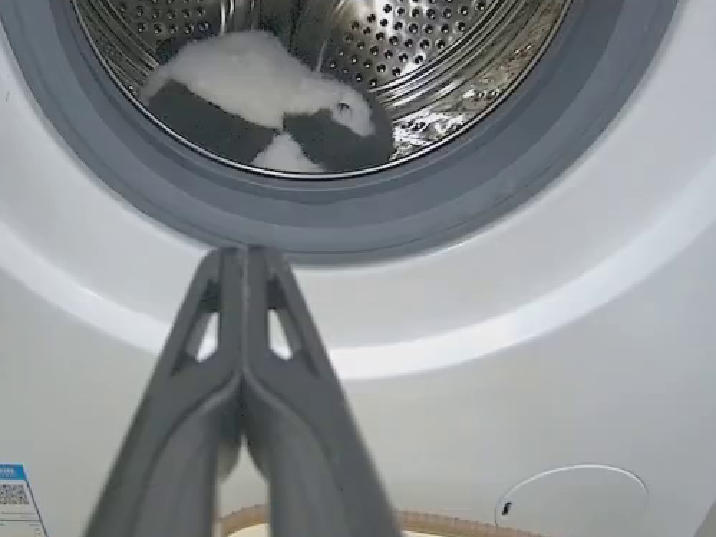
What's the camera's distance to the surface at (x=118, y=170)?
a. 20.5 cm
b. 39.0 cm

b. 39.0 cm

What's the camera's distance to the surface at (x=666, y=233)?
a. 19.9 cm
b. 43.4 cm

b. 43.4 cm

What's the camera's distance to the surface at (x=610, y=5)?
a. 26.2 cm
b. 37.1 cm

b. 37.1 cm

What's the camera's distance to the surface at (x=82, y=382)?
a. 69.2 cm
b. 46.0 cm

b. 46.0 cm

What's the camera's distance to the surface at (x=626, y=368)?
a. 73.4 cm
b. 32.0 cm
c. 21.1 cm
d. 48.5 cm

d. 48.5 cm

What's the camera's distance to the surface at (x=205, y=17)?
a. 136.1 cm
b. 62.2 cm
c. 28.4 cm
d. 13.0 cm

b. 62.2 cm

